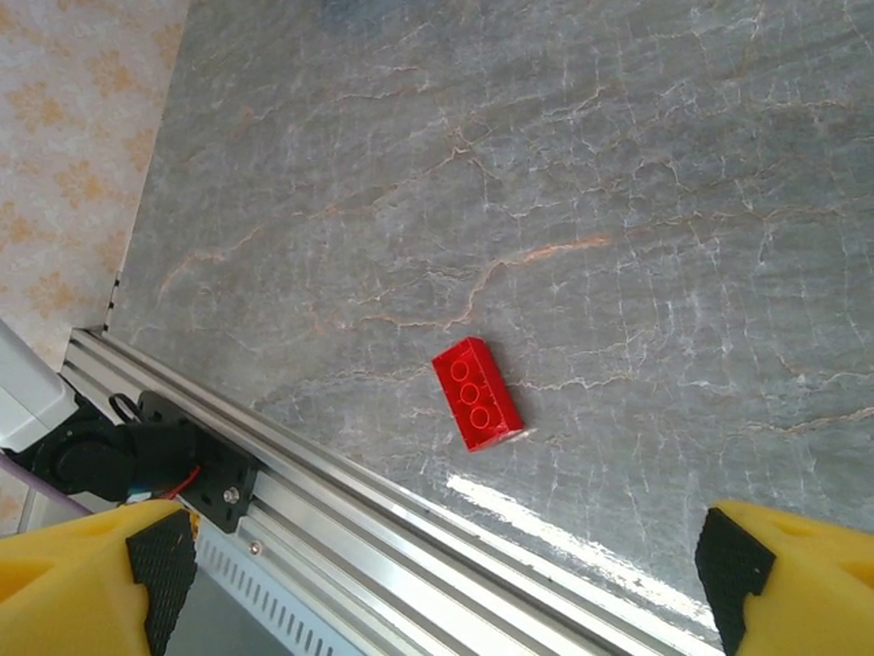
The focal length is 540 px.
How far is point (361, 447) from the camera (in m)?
0.399
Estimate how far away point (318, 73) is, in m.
0.482
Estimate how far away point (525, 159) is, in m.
0.353
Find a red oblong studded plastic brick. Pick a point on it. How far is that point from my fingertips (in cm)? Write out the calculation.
Where the fingertips would meet: at (444, 524), depth ≈ 9.3 cm
Red oblong studded plastic brick: at (481, 403), depth ≈ 32.4 cm
Forward = object depth - fingertip depth = 32.4 - 9.3 = 23.1 cm
Right of the fingertips ≈ 2.3 cm
Down from the fingertips ≈ 1.3 cm
Straight-line distance = sqrt(forward^2 + right^2 + down^2) = sqrt(23.1^2 + 2.3^2 + 1.3^2) = 23.3 cm
